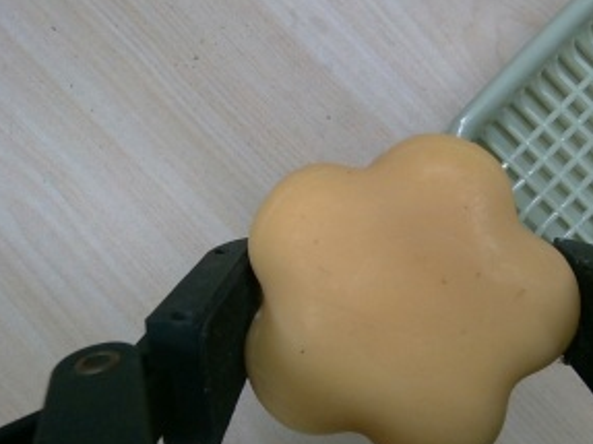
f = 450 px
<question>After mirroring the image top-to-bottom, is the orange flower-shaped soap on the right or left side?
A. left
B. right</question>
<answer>B. right</answer>
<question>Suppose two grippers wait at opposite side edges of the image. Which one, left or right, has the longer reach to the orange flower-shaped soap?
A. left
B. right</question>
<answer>A. left</answer>
